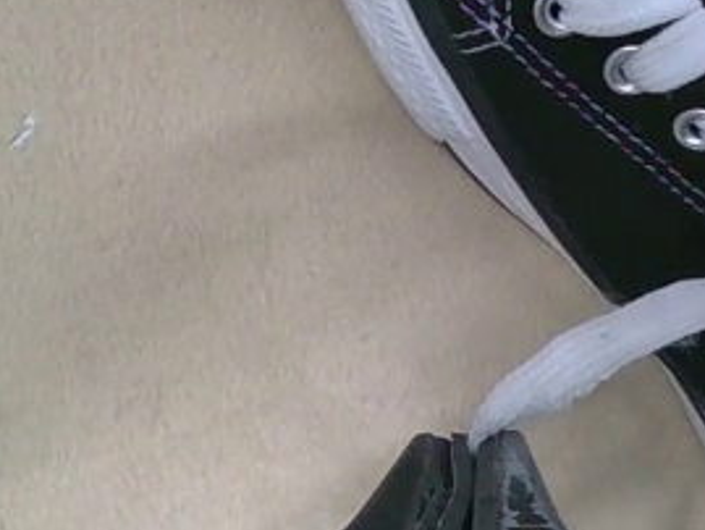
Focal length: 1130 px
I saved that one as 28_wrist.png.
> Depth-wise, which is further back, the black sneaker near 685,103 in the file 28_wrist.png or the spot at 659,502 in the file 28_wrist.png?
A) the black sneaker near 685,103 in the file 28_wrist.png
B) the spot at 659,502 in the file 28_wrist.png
B
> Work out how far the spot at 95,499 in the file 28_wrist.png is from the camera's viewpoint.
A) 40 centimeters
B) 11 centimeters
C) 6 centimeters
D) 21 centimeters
D
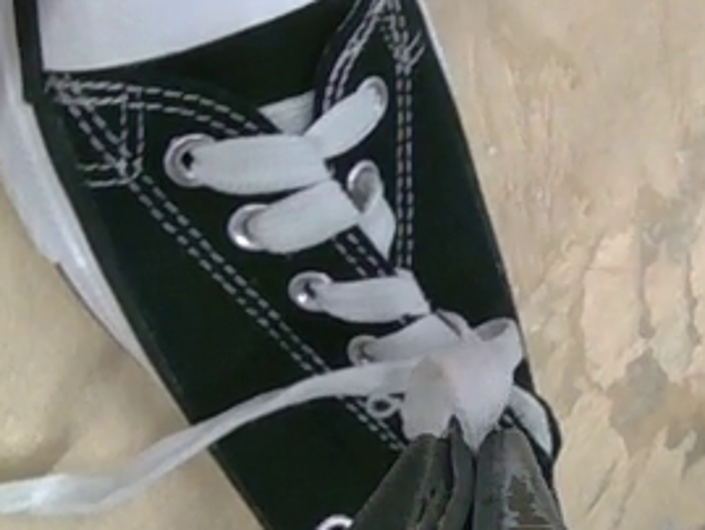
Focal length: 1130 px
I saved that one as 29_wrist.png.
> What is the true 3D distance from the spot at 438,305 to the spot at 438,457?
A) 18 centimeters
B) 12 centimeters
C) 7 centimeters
B
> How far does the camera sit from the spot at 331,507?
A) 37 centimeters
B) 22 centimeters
B
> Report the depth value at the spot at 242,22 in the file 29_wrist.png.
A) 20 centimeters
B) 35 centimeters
A
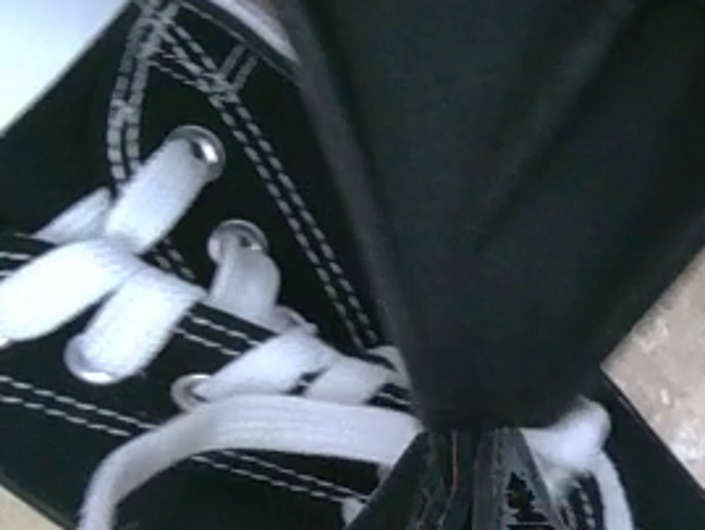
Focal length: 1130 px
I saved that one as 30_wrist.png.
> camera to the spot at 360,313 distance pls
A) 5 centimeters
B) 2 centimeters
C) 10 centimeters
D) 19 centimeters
D
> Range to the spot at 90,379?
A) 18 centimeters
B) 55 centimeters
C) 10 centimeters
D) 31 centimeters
A
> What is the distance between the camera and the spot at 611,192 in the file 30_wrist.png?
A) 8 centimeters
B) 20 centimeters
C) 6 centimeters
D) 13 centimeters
D
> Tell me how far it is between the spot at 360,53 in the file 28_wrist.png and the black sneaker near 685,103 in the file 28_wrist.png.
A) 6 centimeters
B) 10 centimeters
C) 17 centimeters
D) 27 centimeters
A
